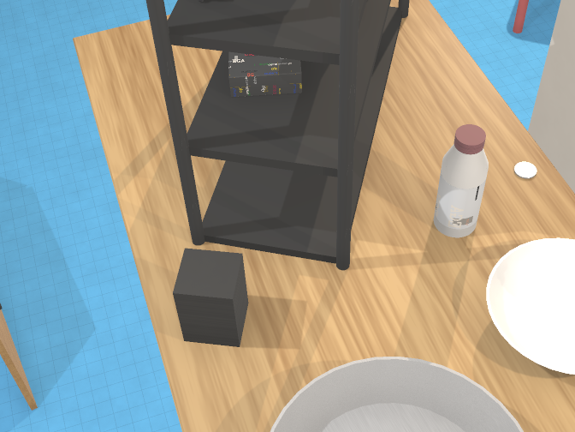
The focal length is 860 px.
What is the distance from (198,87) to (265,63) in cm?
26.7

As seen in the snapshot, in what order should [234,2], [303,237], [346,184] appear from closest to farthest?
[234,2] < [346,184] < [303,237]

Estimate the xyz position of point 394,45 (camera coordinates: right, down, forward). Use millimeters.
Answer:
(143, -227, 1154)

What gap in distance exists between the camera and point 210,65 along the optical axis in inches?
45.69

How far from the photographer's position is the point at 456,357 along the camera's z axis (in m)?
0.86

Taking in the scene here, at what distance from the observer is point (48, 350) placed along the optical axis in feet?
6.47

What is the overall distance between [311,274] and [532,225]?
0.25 meters

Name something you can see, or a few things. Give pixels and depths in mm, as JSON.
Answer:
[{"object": "block", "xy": [211, 297], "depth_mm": 812}, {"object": "bowl", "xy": [567, 306], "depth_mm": 891}, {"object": "bottle", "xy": [461, 183], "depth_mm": 890}, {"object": "coin", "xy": [525, 170], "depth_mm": 1016}]

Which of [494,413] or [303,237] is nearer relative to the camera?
[494,413]

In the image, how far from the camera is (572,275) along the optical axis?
2.988 ft

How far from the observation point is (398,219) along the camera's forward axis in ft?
3.21

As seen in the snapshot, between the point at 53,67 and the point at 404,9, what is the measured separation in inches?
66.26

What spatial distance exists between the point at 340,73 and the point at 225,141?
172mm

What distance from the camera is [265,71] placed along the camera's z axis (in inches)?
34.50

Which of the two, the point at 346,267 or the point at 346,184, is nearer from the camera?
the point at 346,184

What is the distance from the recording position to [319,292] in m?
0.92

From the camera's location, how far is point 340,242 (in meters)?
0.90

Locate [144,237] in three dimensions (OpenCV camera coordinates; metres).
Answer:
(-0.163, 0.025, 0.972)
